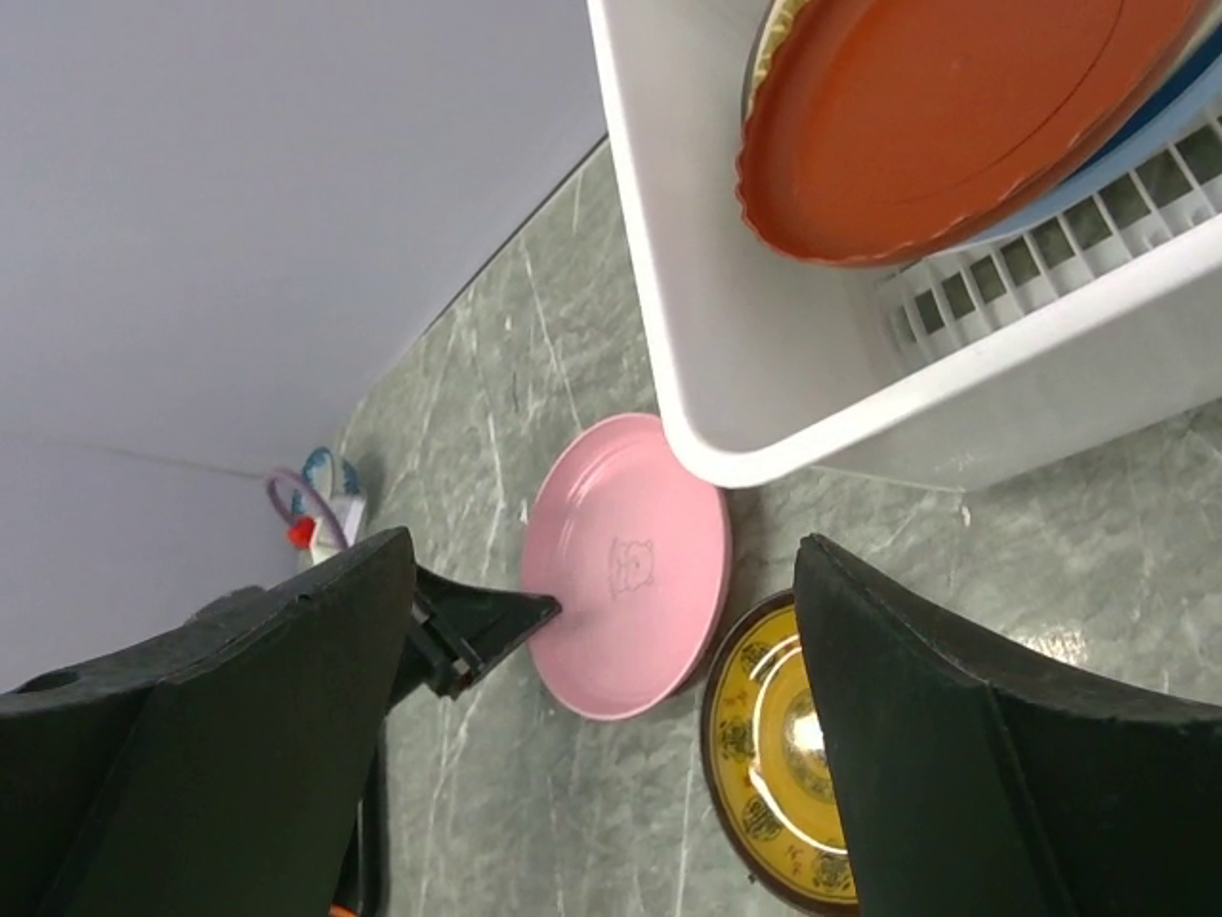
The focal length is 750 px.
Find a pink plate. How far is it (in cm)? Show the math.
Pixel: (625, 533)
Endpoints: (627, 415), (627, 715)
Span in pixels = 715 - 415 = 300 px
True span ~ 19.7 cm
Distance from the camera = focal length * true span / span in pixels = 750 * 19.7 / 300 = 49.2 cm
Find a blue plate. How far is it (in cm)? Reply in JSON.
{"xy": [1194, 85], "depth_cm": 22.2}
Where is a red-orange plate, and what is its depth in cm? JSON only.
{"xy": [909, 123], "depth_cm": 27.2}
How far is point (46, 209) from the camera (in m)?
0.64
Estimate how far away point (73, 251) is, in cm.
67.8
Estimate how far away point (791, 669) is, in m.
0.39
